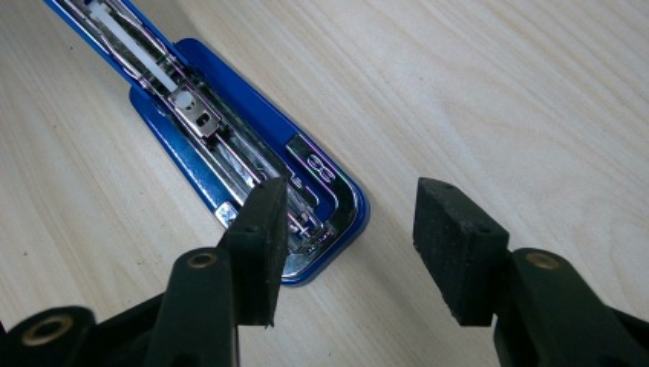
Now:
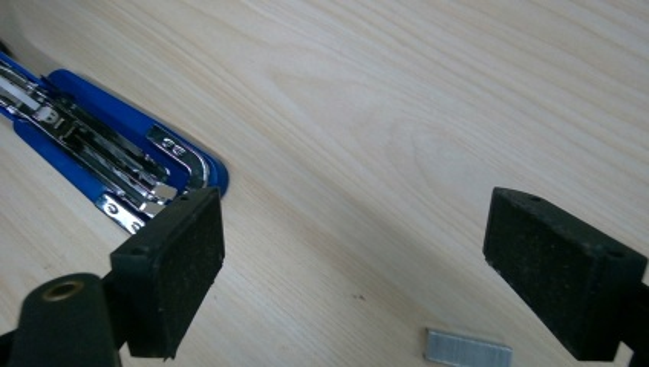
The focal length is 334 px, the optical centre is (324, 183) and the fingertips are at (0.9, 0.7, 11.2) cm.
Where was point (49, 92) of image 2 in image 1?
[185, 68]
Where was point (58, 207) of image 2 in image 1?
[163, 197]
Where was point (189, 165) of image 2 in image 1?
[336, 195]
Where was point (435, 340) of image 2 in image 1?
out of view
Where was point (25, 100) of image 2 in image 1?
[158, 75]
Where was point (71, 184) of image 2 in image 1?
[181, 174]
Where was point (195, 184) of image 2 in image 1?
[340, 219]
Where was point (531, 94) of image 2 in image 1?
out of view
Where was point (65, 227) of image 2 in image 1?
[166, 222]
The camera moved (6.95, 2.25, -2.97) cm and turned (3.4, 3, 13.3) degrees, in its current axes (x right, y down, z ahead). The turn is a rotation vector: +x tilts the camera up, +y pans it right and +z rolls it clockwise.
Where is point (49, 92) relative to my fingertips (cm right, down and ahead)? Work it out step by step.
Same point in image 1: (185, 68)
Lens distortion: small
Without the rotation = (185, 68) rotated by (-3.4, -3, -13.3) degrees = (146, 124)
Parallax in x = 146 - 49 = 97 px
Pixels from centre = 146 - 324 = -178 px
Depth = (focal length × move right - pixels from centre × move ahead) / parallax = (334 × 6.95 - (-178) × (-2.97)) / 97 = (2321.3 - 528.66) / 97 = 1792.64 / 97 = 18.5 cm
Right of the camera ≈ -15.4 cm
Down from the camera ≈ -5.1 cm
Offset = (right, down, depth) - fingertips = (-15.4, -5.1, 18.5) - (0.9, 0.7, 11.2) = (-16.3, -5.8, 7.3) cm
Between the fingers? no
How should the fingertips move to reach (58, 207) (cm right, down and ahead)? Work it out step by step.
Same point in image 1: (163, 197)
Lens distortion: small
Without the rotation = (163, 197) rotated by (-3.4, -3, -13.3) degrees = (150, 257)
Parallax in x = 150 - 58 = 92 px
Pixels from centre = 150 - 324 = -174 px
Depth = (focal length × move right - pixels from centre × move ahead) / parallax = (334 × 6.95 - (-174) × (-2.97)) / 92 = (2321.3 - 516.78) / 92 = 1804.52 / 92 = 19.6 cm
Right of the camera = (x - centre x) × depth / focal length = (58 - 324) × 19.6 / 334 = -15.6 cm
Down from the camera = (y - centre y) × depth / focal length = (207 - 183) × 19.6 / 334 = 1.4 cm
Offset = (right, down, depth) - fingertips = (-15.6, 1.4, 19.6) - (0.9, 0.7, 11.2) = (-16.5, 0.7, 8.4) cm
Between the fingers? no
